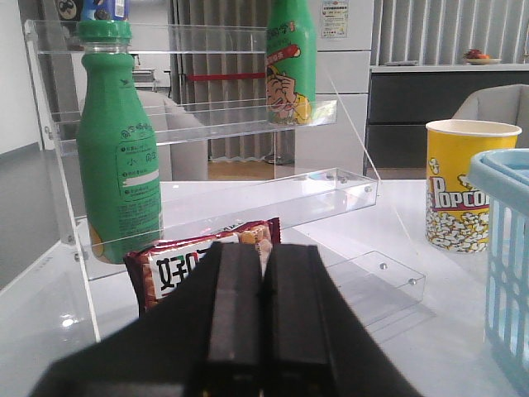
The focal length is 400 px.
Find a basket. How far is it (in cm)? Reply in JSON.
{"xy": [498, 173], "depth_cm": 31.7}
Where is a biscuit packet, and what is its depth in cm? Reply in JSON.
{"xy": [157, 268], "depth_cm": 32.5}
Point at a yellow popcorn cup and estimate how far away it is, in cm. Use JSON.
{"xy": [456, 206], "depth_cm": 56.7}
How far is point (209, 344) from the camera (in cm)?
7.4
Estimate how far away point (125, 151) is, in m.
0.337
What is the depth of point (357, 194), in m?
0.498
